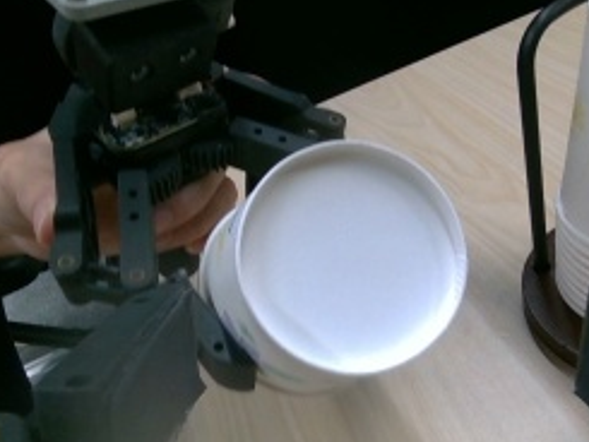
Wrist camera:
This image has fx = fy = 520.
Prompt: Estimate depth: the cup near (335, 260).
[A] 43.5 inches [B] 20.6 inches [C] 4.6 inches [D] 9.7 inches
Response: C

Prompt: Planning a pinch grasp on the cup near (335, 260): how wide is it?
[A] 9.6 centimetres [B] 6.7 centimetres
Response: B

